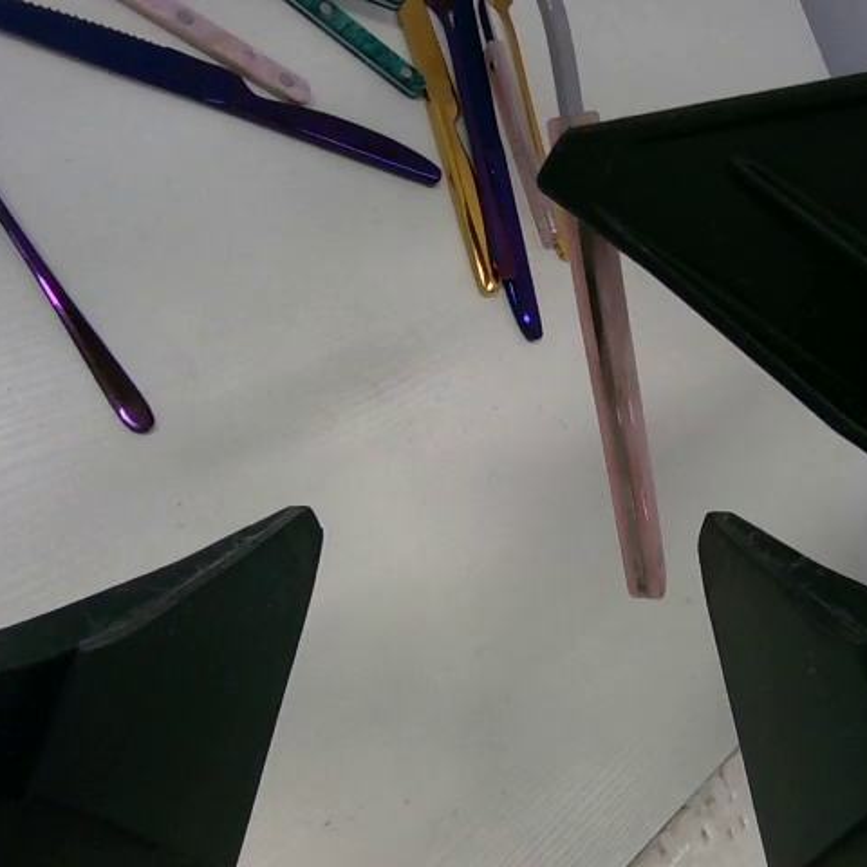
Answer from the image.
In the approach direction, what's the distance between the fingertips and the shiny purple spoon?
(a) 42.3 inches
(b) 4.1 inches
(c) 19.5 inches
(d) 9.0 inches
b
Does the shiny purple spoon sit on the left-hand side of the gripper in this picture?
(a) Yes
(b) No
a
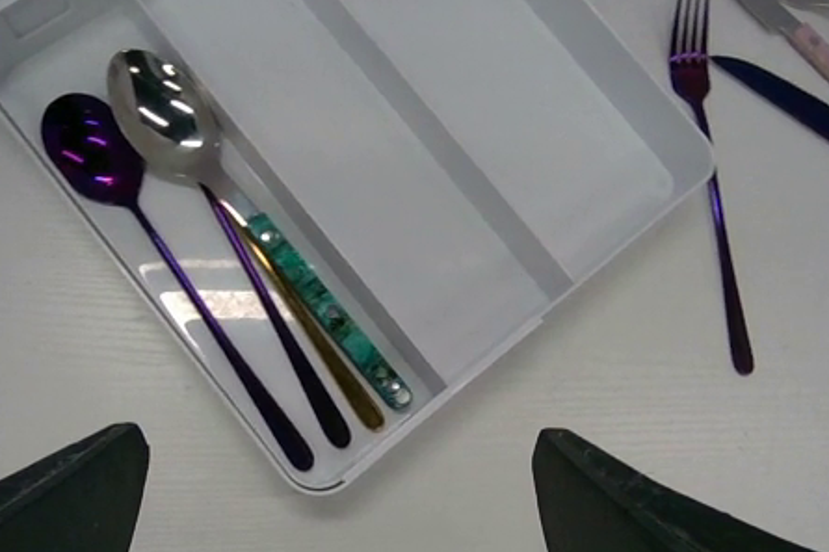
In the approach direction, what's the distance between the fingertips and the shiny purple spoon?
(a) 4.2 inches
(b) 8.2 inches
b
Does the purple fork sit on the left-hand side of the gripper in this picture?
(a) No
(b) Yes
a
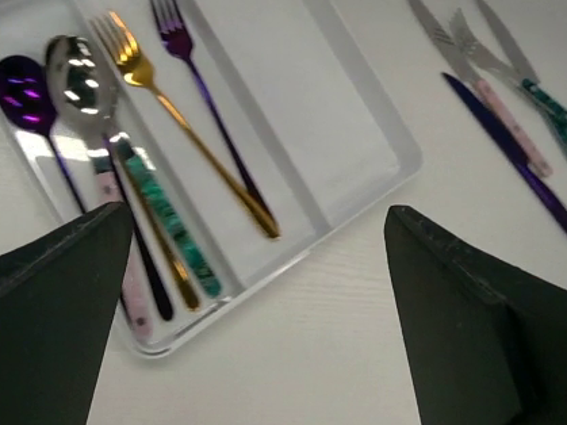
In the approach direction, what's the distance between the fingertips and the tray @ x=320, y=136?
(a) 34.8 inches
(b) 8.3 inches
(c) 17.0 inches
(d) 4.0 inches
b
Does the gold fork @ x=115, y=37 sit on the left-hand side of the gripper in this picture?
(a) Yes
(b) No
a
